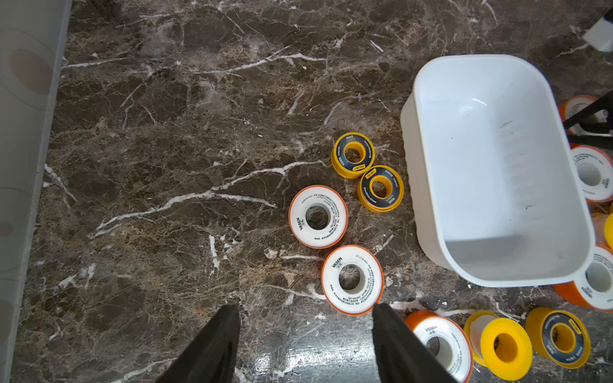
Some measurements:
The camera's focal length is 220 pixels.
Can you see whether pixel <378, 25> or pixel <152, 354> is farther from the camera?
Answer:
pixel <378, 25>
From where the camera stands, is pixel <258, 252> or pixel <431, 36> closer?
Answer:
pixel <258, 252>
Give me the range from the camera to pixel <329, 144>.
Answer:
around 30.6 cm
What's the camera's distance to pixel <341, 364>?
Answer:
around 25.2 cm
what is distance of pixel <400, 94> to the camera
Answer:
around 32.5 cm
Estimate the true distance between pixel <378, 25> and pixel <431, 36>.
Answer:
around 8.5 cm
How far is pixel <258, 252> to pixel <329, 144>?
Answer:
around 16.6 cm
